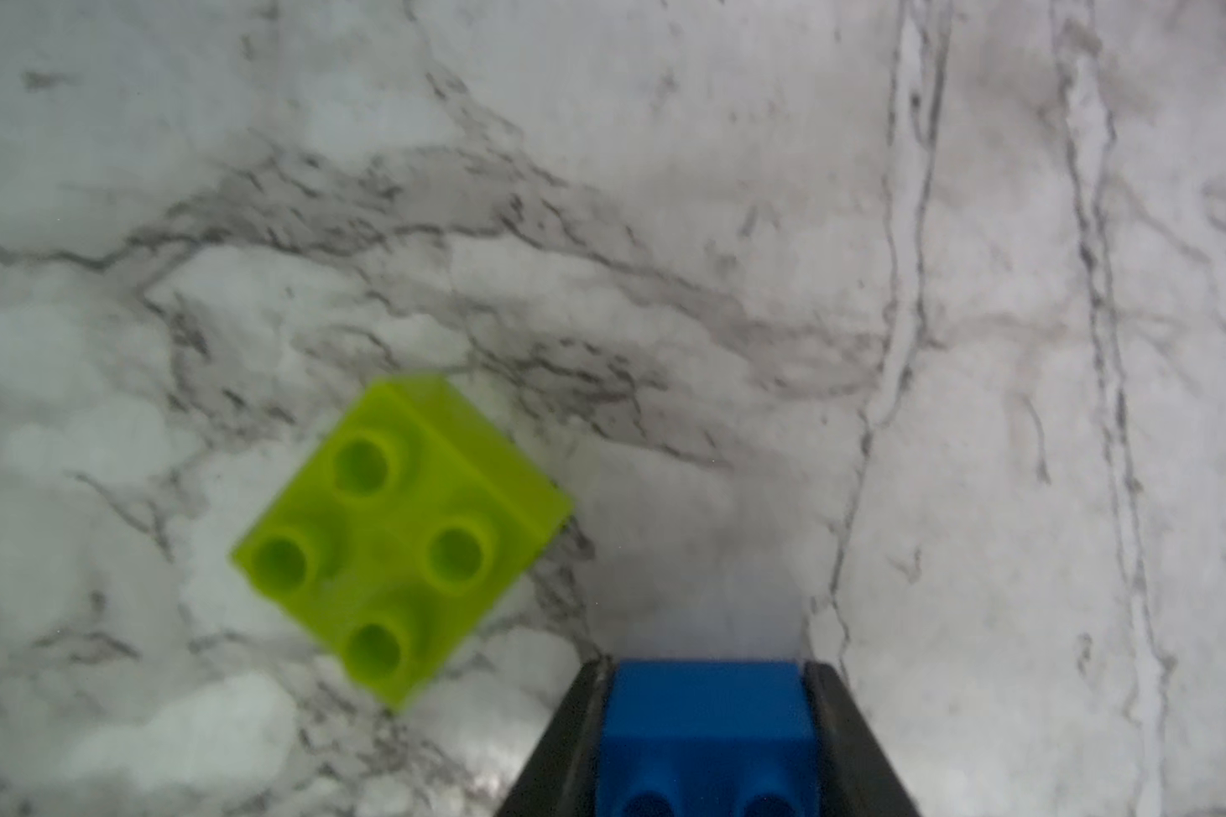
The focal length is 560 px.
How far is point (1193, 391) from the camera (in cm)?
9.1
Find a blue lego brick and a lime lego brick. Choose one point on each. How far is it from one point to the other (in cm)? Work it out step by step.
Blue lego brick: at (706, 757), depth ≈ 7.1 cm
Lime lego brick: at (414, 516), depth ≈ 7.3 cm
Difference across the image ≈ 4.7 cm
Depth difference = 7.3 − 7.1 = 0.2 cm
Straight-line distance = √(difference across the image² + depth difference²) = √(4.7² + 0.2²) = 4.7 cm
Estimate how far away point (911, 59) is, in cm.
8.6
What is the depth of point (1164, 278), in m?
0.090
